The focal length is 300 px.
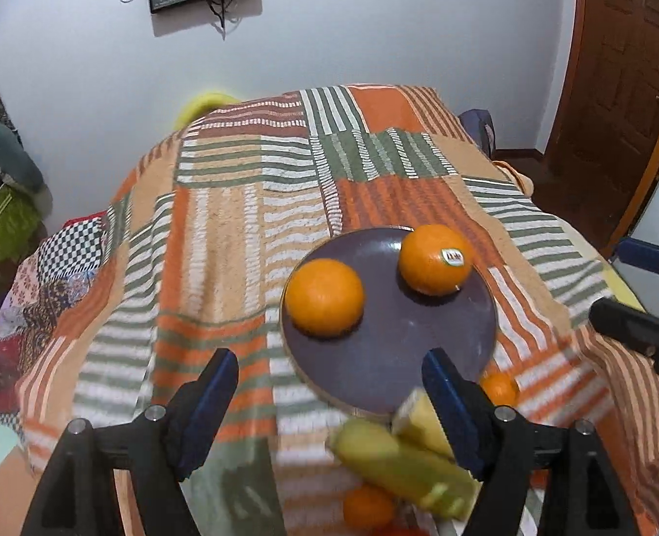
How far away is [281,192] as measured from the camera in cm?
38.4

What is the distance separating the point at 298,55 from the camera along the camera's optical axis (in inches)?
38.44

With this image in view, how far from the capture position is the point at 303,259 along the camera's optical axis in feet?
0.95

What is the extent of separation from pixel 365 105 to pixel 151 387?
0.56 m

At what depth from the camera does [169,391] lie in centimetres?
21.1

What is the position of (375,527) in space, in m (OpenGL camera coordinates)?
(0.029, -0.163, -0.134)

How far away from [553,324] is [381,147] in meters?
0.35

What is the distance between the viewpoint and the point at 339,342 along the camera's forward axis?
0.25 metres

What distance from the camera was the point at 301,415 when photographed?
21.0 cm

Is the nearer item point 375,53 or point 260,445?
point 260,445

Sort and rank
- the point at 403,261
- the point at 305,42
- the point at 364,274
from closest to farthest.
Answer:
the point at 403,261 < the point at 364,274 < the point at 305,42

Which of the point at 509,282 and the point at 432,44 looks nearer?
the point at 509,282

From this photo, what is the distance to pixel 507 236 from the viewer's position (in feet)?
1.07

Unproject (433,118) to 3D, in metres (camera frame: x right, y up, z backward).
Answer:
(0.206, 0.299, -0.520)

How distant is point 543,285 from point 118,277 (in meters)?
0.53

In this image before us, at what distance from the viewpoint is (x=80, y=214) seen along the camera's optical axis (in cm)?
105.9

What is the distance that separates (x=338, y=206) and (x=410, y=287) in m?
0.14

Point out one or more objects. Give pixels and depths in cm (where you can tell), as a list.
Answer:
- sticker [452, 257]: 23.6 cm
- dark purple plate [393, 349]: 24.4 cm
- dark wooden door [624, 105]
- striped cloth [243, 213]: 35.6 cm
